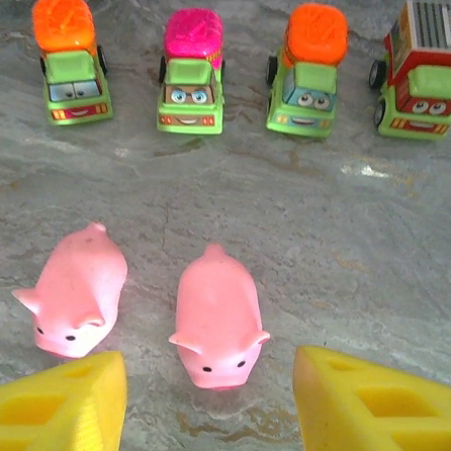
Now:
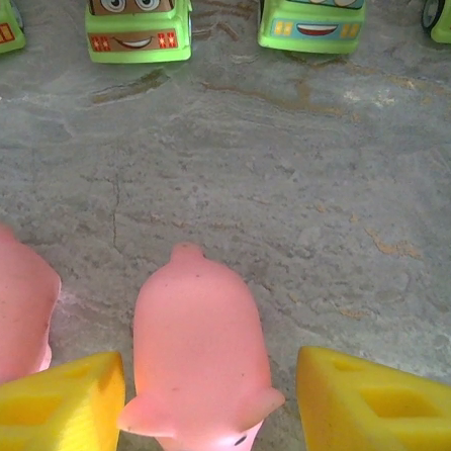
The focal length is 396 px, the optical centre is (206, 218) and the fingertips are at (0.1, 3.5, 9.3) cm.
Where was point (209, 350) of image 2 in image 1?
[226, 305]
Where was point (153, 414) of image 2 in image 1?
[189, 336]
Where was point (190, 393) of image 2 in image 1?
[212, 330]
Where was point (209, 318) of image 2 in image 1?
[227, 286]
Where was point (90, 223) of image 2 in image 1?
[147, 234]
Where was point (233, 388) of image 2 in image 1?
[239, 329]
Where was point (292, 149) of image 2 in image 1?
[285, 195]
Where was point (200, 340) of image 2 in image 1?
[221, 299]
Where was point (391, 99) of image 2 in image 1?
[352, 168]
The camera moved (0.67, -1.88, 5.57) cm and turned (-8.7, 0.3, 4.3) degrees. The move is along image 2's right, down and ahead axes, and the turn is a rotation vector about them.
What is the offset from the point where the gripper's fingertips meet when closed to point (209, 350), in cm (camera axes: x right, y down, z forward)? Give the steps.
Same point in image 1: (226, 305)
Lens distortion: small
With the camera's turn undone = (226, 305) rotated by (8.7, -0.3, -4.3) degrees = (228, 242)
Parallax in y = 242 - 350 = -108 px
Pixels from centre = 242 - 218 = 24 px
Depth = (focal length * move down - pixels from centre * move ahead) / parallax = (396 * (-1.88) - 24 * 5.57) / (-108) = (-744.48 - 133.68) / (-108) = -878.16 / (-108) = 8.1 cm
Right of the camera = (x - centre x) * depth / focal length = (209 - 206) * 8.1 / 396 = 0.1 cm
Down from the camera = (y - centre y) * depth / focal length = (350 - 218) * 8.1 / 396 = 2.7 cm
Offset = (right, down, depth) - fingertips = (0.1, 2.7, 8.1) - (0.1, 3.5, 9.3) = (0.0, -0.8, -1.2) cm
Would closing now pinch that exact spot? maybe
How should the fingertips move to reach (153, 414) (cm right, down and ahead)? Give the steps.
Same point in image 1: (189, 336)
Lens distortion: small
With the camera's turn undone = (189, 336) rotated by (8.7, -0.3, -4.3) degrees = (194, 274)
Parallax in y = 274 - 414 = -140 px
Pixels from centre = 274 - 218 = 56 px
Depth = (focal length * move down - pixels from centre * move ahead) / parallax = (396 * (-1.88) - 56 * 5.57) / (-140) = (-744.48 - 311.92) / (-140) = -1056.4 / (-140) = 7.5 cm
Right of the camera = (x - centre x) * depth / focal length = (153 - 206) * 7.5 / 396 = -1.0 cm
Down from the camera = (y - centre y) * depth / focal length = (414 - 218) * 7.5 / 396 = 3.7 cm
Offset = (right, down, depth) - fingertips = (-1.0, 3.7, 7.5) - (0.1, 3.5, 9.3) = (-1.1, 0.2, -1.8) cm
Would closing now pinch that exact spot? yes
